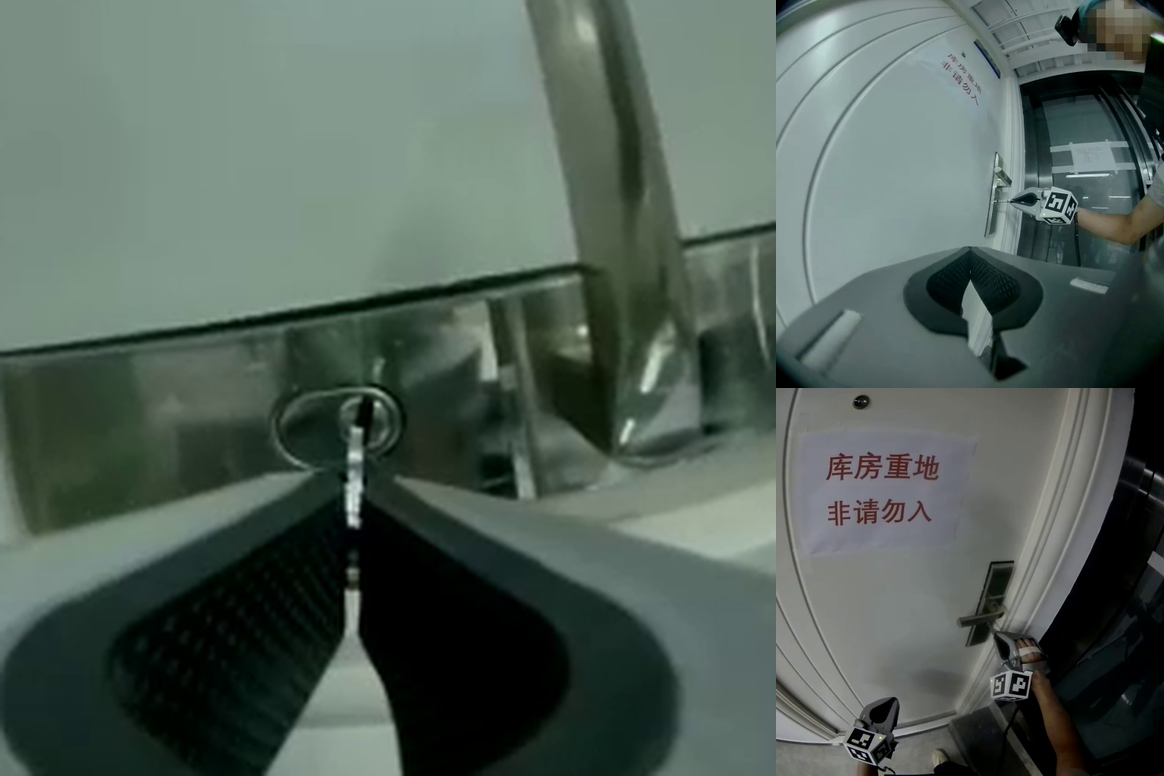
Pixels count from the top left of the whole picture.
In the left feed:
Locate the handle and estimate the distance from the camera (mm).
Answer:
[589,140], 106 mm

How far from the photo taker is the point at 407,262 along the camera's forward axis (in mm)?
174

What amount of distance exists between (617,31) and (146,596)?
13.1 centimetres

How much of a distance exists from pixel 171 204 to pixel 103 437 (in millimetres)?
85

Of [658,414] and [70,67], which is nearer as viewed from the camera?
[658,414]

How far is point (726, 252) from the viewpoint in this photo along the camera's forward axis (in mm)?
166

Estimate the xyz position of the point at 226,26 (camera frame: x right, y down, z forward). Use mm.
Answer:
(-58, -125, 159)

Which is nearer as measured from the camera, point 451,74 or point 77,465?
point 451,74

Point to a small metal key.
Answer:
[356, 495]

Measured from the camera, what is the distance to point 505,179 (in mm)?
168

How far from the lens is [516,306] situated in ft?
0.56

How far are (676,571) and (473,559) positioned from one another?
0.03 m

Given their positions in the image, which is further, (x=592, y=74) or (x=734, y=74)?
(x=734, y=74)

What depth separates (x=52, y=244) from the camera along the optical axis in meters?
0.18

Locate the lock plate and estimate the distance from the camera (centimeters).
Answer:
[140,407], 18.1 centimeters

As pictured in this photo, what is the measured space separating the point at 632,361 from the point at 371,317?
0.08 meters

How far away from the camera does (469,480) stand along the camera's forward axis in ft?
0.59

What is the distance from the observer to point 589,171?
0.11 meters

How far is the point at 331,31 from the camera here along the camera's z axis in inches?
6.26

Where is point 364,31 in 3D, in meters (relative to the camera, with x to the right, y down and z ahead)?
(-0.007, -0.120, 0.159)
